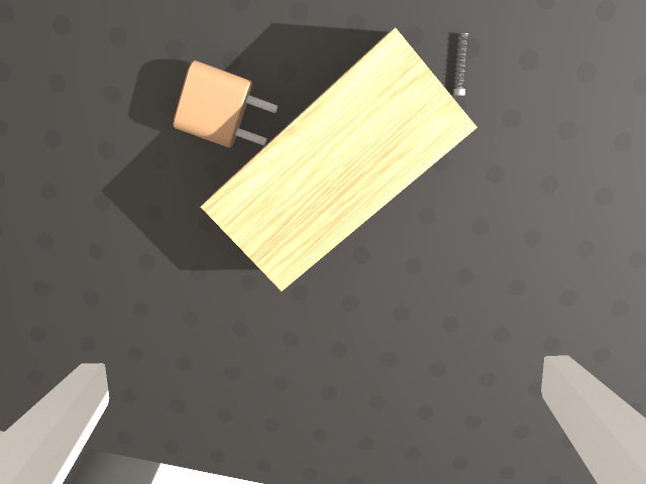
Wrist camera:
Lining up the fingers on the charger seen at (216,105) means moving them 6 cm to the left and 4 cm up.
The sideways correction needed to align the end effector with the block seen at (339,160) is 1 cm to the right.
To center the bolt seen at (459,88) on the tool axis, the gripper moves 8 cm to the right and 4 cm up.
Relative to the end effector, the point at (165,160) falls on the left.
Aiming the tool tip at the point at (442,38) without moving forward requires 7 cm to the right and 7 cm up.
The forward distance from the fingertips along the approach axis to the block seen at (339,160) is 21 cm.
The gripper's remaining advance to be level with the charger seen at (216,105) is 23 cm.
